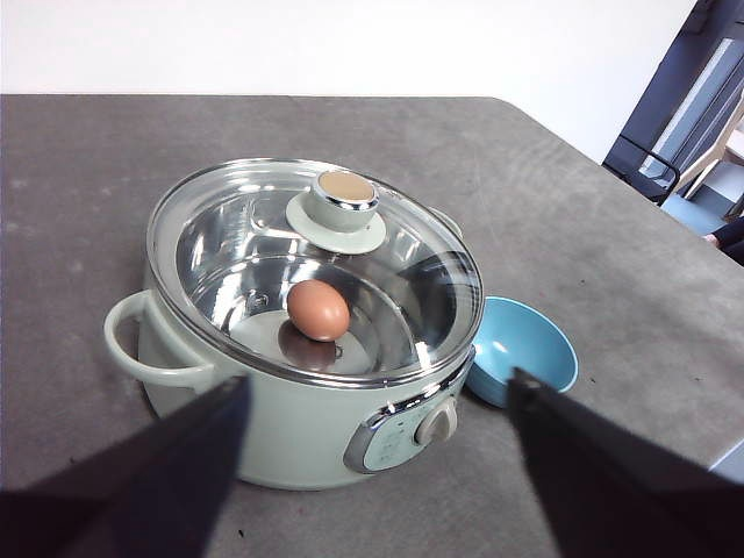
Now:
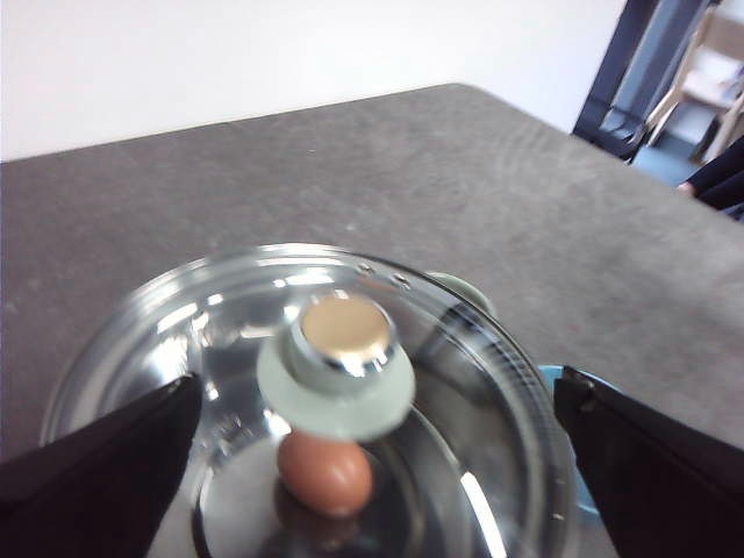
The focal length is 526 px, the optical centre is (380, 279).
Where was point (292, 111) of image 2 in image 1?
[344, 96]
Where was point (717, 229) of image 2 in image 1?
[697, 251]
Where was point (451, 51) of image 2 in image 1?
[492, 70]
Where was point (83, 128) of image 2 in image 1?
[175, 78]
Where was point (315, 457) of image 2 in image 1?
[314, 298]
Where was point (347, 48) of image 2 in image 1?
[399, 50]
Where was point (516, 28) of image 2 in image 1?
[556, 59]
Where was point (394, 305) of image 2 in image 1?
[389, 218]
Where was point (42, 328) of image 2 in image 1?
[127, 210]
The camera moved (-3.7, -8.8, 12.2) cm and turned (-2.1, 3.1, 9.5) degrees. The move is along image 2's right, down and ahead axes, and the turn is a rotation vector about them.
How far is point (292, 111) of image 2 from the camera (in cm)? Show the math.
Same point in image 1: (344, 96)
Lens distortion: small
Without the rotation = (344, 96) rotated by (2.1, -3.1, -9.5) degrees = (283, 84)
Shift in y = 84 − 111 = -27 px
Pixels from centre = 84 − 279 = -195 px
Depth = (focal length × move down − pixels from centre × move ahead) ÷ shift = (526 × (-8.8) − (-195) × 12.2) ÷ (-27) = (-4628.8 − (-2379)) ÷ (-27) = -2249.8 ÷ (-27) = 83.3 cm
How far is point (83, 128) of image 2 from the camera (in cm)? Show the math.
Same point in image 1: (175, 78)
Lens distortion: small
Without the rotation = (175, 78) rotated by (2.1, -3.1, -9.5) degrees = (105, 91)
Shift in y = 91 − 128 = -37 px
Pixels from centre = 91 − 279 = -188 px
Depth = (focal length × move down − pixels from centre × move ahead) ÷ shift = (526 × (-8.8) − (-188) × 12.2) ÷ (-37) = (-4628.8 − (-2293.6)) ÷ (-37) = -2335.2 ÷ (-37) = 63.1 cm
